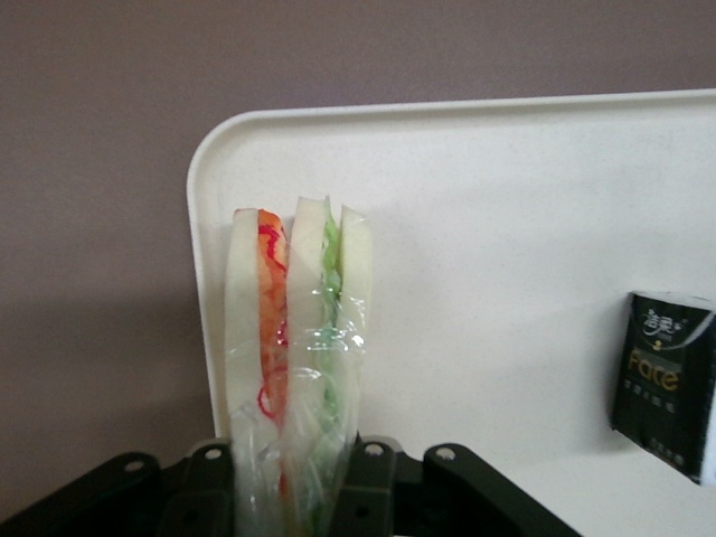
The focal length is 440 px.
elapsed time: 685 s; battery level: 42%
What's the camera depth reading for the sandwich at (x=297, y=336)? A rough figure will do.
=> 0.13 m
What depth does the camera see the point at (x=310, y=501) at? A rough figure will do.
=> 0.09 m
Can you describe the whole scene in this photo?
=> A black gripper is positioned around a sandwich in clear plastic wrap, which is over a white tray. A small black packet with printed lettering lies on the right side of the tray. The surface around the tray is a plain brownish-grey.
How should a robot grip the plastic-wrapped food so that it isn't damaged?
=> It should close its jaws gently, using just enough force to hold the soft bread without squashing it.
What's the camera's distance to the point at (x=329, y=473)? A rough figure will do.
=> 0.11 m
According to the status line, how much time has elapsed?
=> The elapsed time is 685 seconds.
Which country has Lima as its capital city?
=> Lima is the capital city of Peru.
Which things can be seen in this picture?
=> A wrapped sandwich, a pale tray, a small black packet, a brownish surface and the black jaws of a gripper are in view.
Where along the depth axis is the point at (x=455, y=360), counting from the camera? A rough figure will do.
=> 0.21 m
